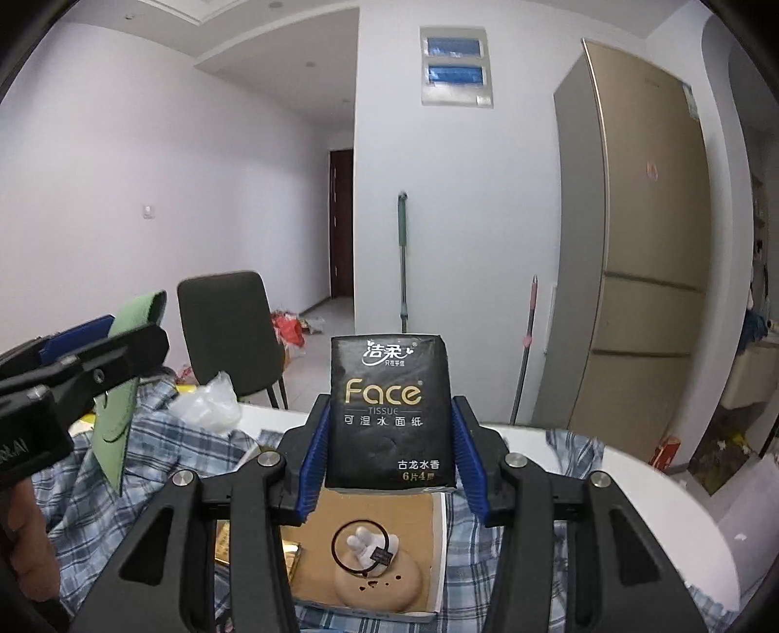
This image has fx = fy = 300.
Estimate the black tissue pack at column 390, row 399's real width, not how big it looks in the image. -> The real width of the black tissue pack at column 390, row 399 is roughly 4.5 cm.
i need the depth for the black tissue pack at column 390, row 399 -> Seen from the camera, the black tissue pack at column 390, row 399 lies at a depth of 11.0 cm.
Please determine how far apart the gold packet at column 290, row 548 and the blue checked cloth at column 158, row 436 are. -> From the gold packet at column 290, row 548 to the blue checked cloth at column 158, row 436 it is 24.7 cm.
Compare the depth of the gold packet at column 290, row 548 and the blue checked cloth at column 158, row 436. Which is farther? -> Of the gold packet at column 290, row 548 and the blue checked cloth at column 158, row 436, the one farther from the camera is the blue checked cloth.
